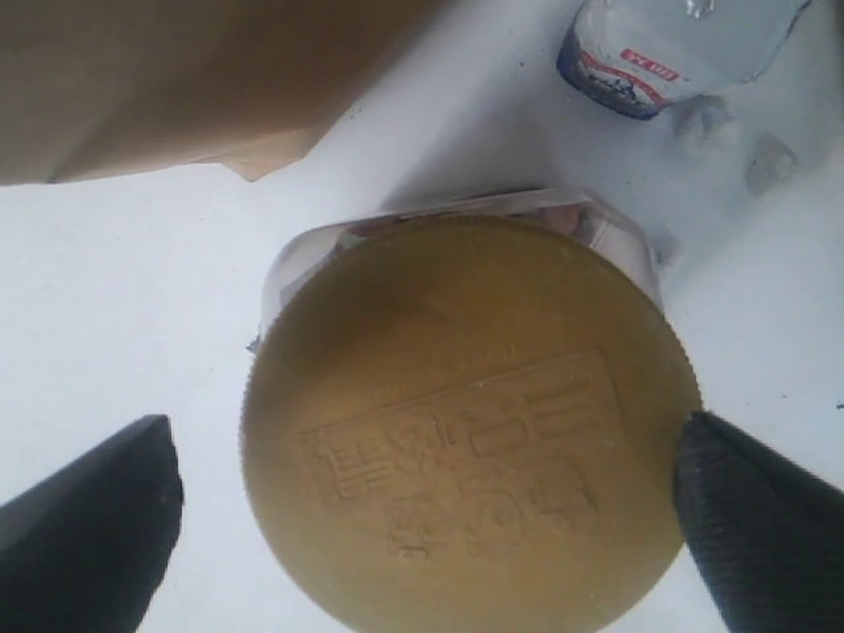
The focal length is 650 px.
The gripper tips — how far from the lid?
10 millimetres
